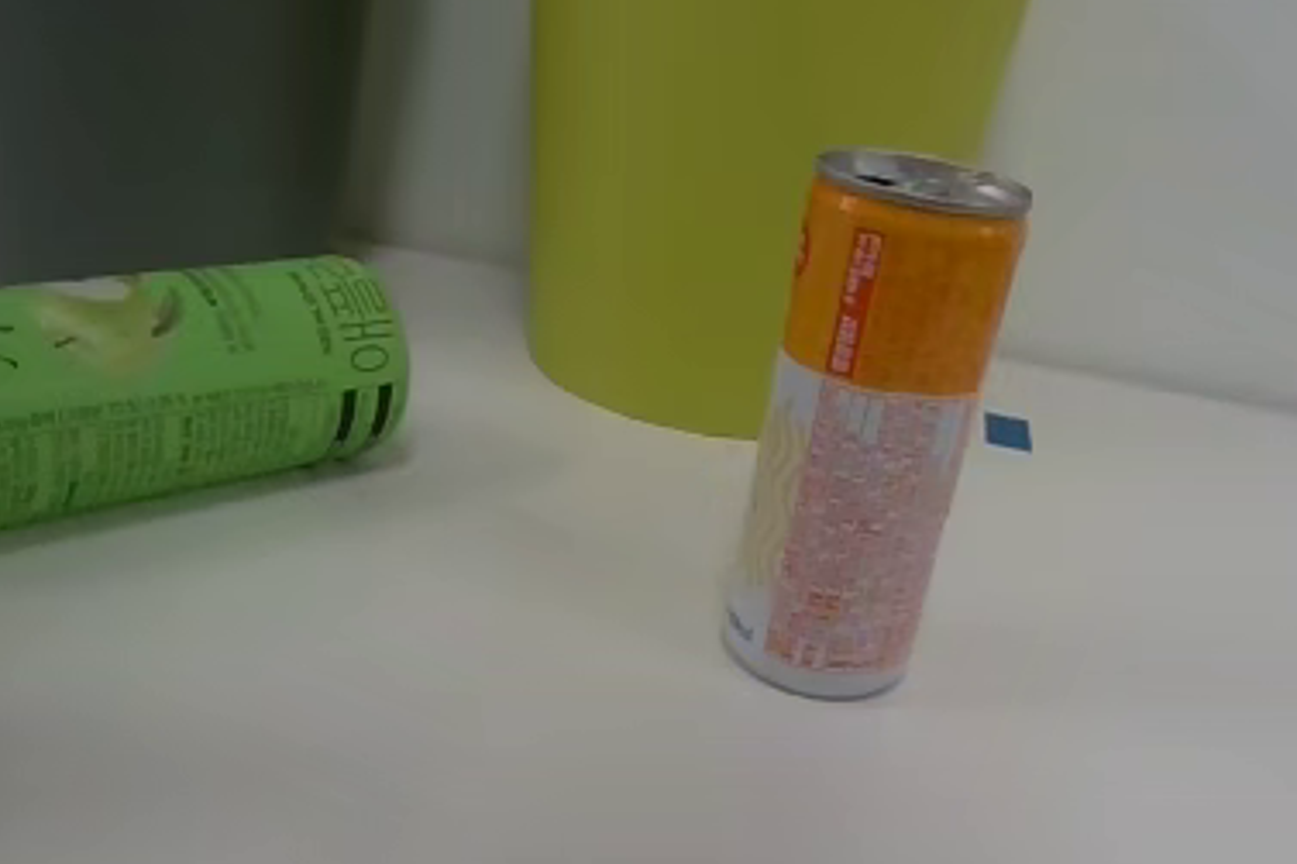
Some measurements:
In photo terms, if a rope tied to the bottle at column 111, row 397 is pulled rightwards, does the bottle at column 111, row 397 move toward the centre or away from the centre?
toward the centre
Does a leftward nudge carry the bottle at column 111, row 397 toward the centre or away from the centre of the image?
away from the centre
